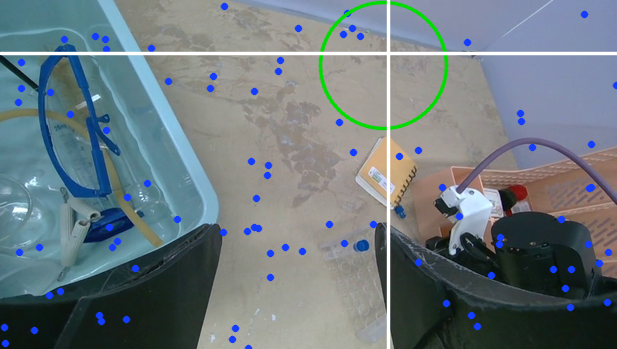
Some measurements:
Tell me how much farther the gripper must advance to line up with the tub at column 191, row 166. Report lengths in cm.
8.5 cm
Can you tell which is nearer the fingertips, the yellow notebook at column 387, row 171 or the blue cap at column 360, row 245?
the blue cap
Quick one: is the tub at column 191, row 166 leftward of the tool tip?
yes
